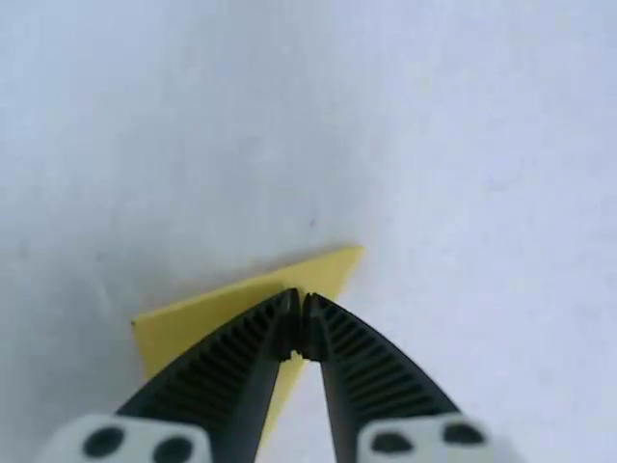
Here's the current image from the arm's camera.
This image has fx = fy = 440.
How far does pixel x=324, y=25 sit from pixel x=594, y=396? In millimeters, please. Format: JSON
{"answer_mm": 165}
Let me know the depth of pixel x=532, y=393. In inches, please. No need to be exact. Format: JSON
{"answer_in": 6}
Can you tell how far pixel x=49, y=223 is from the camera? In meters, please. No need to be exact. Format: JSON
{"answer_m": 0.13}
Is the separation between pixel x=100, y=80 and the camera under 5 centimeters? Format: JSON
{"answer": false}
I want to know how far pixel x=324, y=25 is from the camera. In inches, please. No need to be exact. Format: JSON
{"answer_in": 6}
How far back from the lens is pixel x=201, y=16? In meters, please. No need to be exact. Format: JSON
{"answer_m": 0.14}
